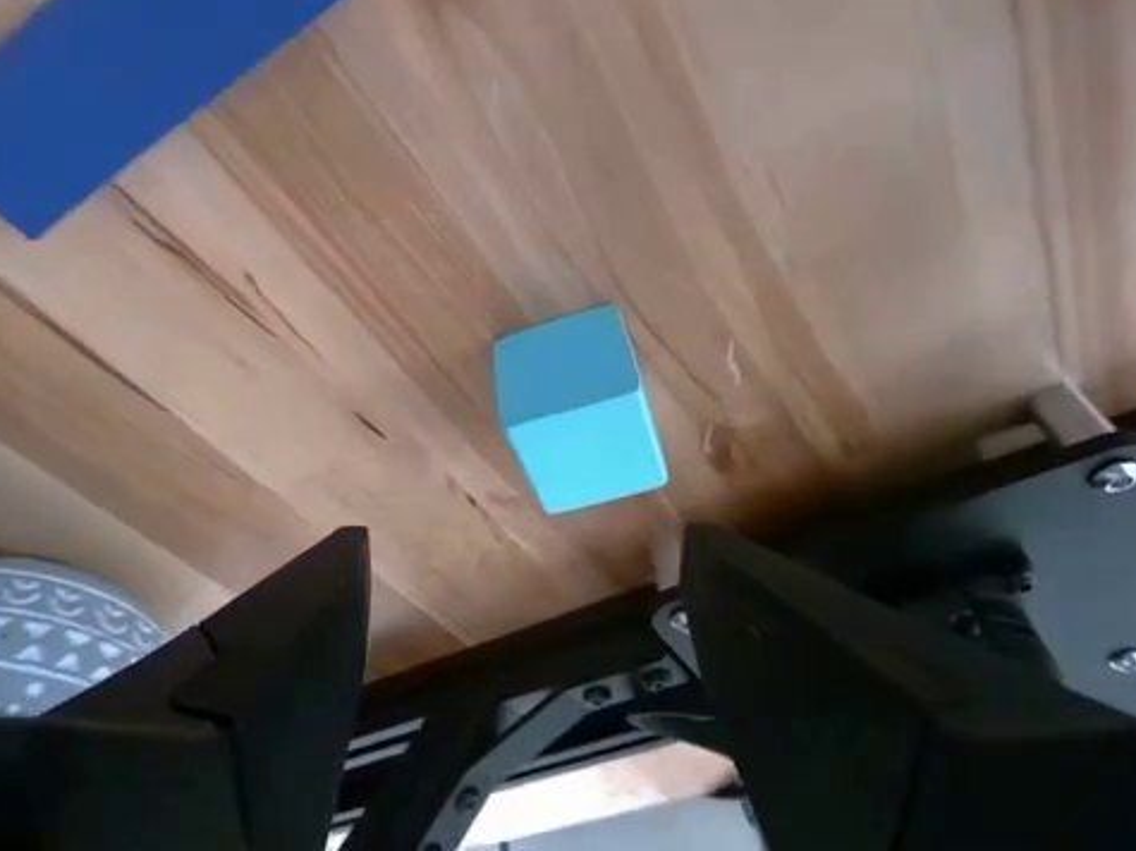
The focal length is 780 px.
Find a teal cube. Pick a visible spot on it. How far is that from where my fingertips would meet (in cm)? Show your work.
Where the fingertips would meet: at (538, 556), depth: about 10.9 cm
Teal cube: at (572, 400), depth: about 15.5 cm
Forward = object depth - fingertip depth = 15.5 - 10.9 = 4.6 cm
Right of the fingertips: about 1.1 cm
Down from the fingertips: about -2.3 cm
Straight-line distance = sqrt(forward^2 + right^2 + down^2) = sqrt(4.6^2 + 1.1^2 + (-2.3)^2) = 5.3 cm
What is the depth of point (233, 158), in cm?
14.9
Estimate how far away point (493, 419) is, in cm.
20.2
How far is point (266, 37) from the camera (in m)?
0.126
